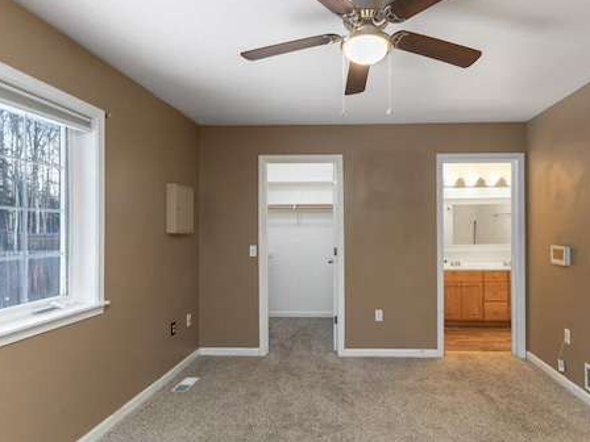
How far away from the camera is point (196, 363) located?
369 cm

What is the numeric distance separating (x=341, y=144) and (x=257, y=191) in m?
1.00

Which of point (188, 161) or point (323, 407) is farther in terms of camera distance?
point (188, 161)

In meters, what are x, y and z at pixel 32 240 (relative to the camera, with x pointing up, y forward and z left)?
(-0.11, 2.19, 1.39)

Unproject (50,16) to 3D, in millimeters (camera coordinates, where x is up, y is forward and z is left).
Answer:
(1024, 2059, 1202)

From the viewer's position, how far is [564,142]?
2.78 meters

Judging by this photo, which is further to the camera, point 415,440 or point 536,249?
point 536,249

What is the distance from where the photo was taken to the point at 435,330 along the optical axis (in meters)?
3.56

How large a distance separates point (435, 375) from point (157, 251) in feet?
8.51

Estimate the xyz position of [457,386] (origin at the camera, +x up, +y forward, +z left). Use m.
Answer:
(-1.36, 2.85, -1.35)

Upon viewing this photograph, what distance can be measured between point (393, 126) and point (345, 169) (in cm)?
65

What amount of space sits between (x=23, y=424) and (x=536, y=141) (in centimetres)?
420

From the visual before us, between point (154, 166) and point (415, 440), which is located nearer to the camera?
point (415, 440)

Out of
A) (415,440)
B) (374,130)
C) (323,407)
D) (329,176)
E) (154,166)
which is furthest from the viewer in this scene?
(329,176)

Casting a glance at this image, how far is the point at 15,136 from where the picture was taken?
6.82 feet

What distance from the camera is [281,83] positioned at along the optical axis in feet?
9.09

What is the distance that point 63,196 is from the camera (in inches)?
95.6

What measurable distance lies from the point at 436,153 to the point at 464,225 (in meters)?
1.79

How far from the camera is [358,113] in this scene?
135 inches

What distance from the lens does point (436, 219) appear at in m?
3.60

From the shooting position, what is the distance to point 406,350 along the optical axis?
3600mm

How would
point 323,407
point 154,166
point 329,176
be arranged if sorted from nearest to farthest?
1. point 323,407
2. point 154,166
3. point 329,176

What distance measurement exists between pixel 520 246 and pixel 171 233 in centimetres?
331
